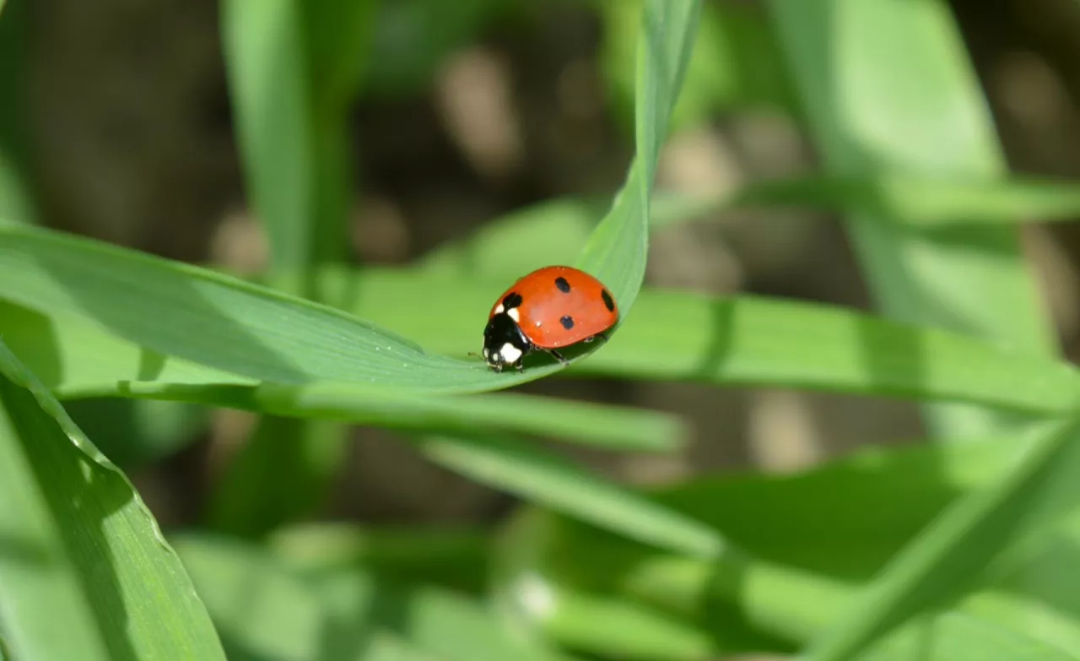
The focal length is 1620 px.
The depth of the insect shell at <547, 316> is 0.089 metres.
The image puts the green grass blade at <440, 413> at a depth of 0.084 metres.
